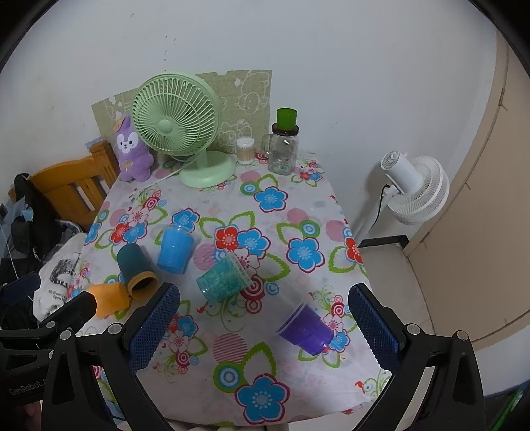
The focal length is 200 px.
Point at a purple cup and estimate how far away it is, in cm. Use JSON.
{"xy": [304, 330], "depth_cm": 26.2}
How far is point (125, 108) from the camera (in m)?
0.456
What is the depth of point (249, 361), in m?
0.281
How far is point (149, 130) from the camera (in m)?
0.364
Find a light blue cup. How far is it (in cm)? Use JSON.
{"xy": [177, 240], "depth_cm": 35.8}
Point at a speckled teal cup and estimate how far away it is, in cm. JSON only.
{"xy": [227, 277], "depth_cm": 31.5}
